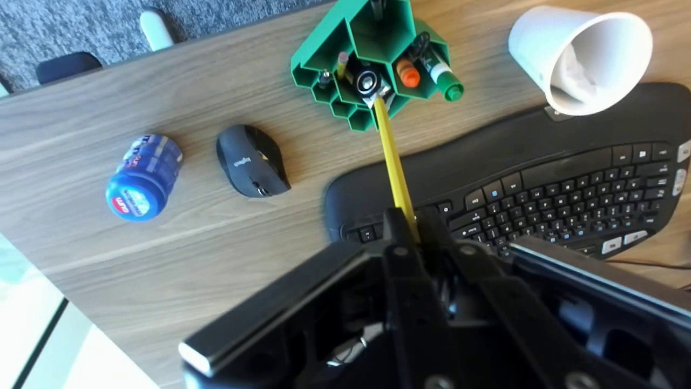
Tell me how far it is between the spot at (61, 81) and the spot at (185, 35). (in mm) 764 mm.
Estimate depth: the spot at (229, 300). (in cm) 64.1 cm.
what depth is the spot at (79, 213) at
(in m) 0.510 m.
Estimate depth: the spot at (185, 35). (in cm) 109.8 cm.
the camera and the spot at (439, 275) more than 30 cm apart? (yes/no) No.
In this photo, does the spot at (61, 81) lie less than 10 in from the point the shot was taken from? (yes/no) No.
